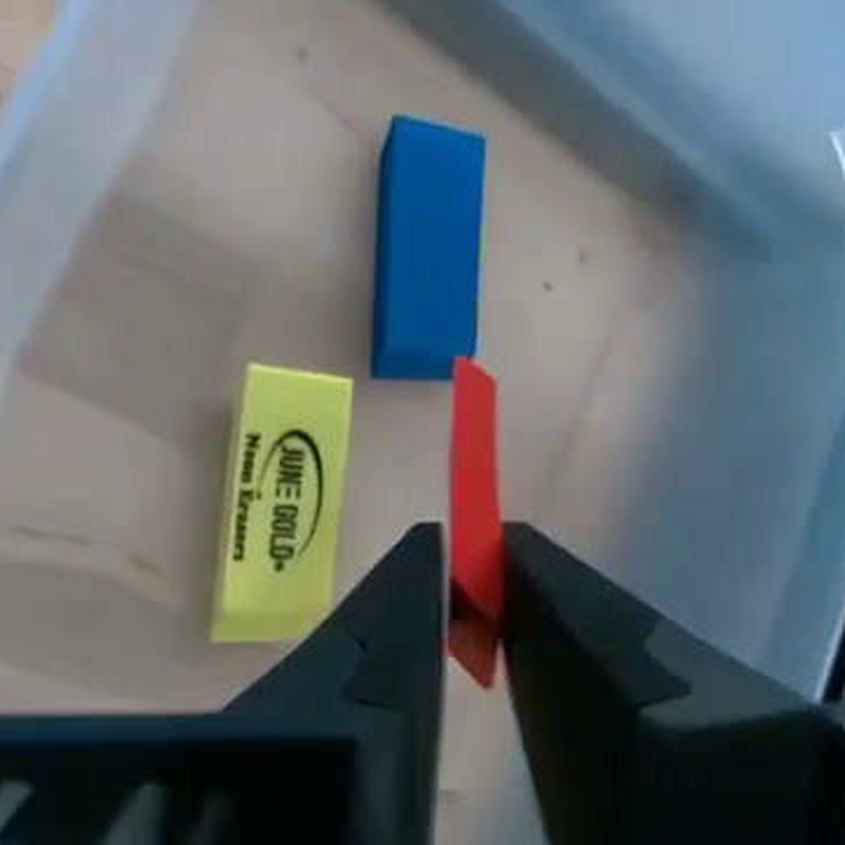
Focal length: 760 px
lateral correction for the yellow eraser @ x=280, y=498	left
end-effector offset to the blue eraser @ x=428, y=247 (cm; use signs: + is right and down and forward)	(-0.6, -3.6, 5.1)
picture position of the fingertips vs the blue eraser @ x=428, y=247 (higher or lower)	lower
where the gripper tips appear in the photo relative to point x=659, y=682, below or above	above
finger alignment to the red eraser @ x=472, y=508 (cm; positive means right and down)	(-0.2, -1.2)
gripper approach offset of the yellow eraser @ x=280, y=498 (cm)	2.6
